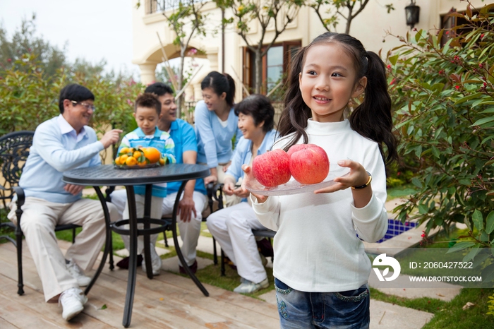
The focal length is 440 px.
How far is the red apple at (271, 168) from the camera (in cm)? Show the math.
Edges: (251, 168), (289, 168)
Actual size ≈ 11.4 cm
Apparent size = 289 − 251 = 38 px
Distance from the camera = focal length × actual size ÷ apparent size = 440 × 11.4 ÷ 38 = 132.0 cm
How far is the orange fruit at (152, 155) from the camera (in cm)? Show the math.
Edges: (144, 155), (160, 155)
Actual size ≈ 11.6 cm
Apparent size = 160 − 144 = 16 px
Distance from the camera = focal length × actual size ÷ apparent size = 440 × 11.6 ÷ 16 = 319.0 cm
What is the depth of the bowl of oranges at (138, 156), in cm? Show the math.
Edges: (114, 160), (168, 160)
Actual size ≈ 37.5 cm
Apparent size = 168 − 114 = 54 px
Distance from the camera = focal length × actual size ÷ apparent size = 440 × 37.5 ÷ 54 = 305.6 cm
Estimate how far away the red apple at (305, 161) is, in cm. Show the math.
Edges: (289, 164), (329, 164)
Actual size ≈ 11.5 cm
Apparent size = 329 − 289 = 40 px
Distance from the camera = focal length × actual size ÷ apparent size = 440 × 11.5 ÷ 40 = 126.5 cm
